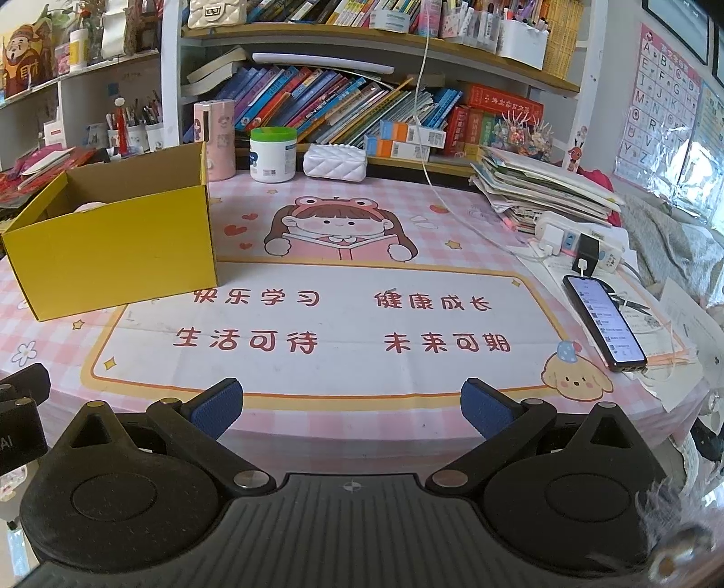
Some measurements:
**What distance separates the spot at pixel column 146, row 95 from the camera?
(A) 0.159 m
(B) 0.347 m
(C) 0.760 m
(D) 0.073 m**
(C)

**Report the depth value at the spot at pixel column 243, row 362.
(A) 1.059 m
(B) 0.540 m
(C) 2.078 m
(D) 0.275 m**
(D)

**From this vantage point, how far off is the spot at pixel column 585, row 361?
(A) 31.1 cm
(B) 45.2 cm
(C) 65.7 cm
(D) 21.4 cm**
(A)

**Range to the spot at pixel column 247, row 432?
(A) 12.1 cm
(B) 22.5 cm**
(B)

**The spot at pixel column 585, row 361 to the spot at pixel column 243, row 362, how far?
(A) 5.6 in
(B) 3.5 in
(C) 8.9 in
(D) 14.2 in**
(D)

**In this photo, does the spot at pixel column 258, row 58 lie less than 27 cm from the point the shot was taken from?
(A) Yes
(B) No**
(B)

